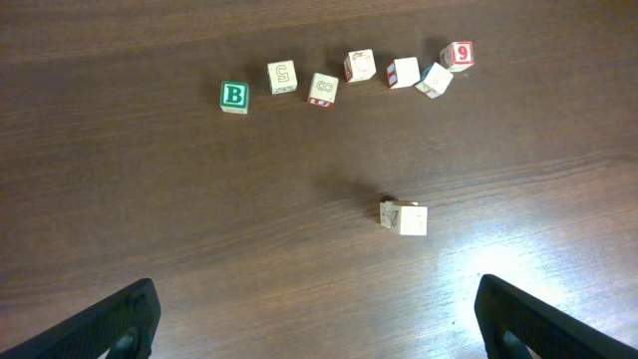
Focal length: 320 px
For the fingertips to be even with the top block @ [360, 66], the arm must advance 14 inches.
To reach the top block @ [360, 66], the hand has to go right.
